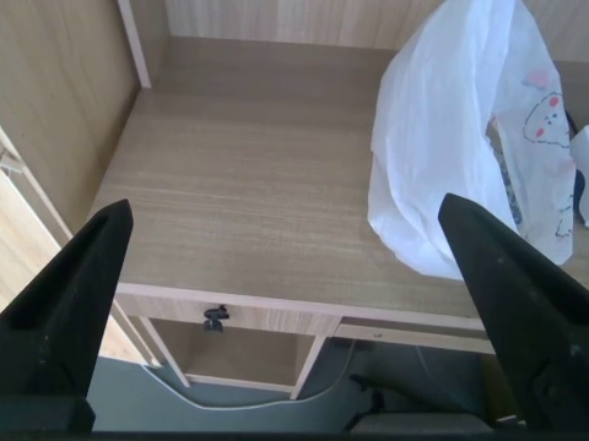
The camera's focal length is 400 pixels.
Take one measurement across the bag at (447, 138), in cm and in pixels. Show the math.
Real size ~ 22.6 cm
Edge pixels: (372, 136), (569, 142)
Size in pixels = sqrt((569 - 372)**2 + (142 - 136)**2) = 197 px
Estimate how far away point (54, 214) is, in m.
0.469
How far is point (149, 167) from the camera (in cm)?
51.1
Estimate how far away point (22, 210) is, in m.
0.440
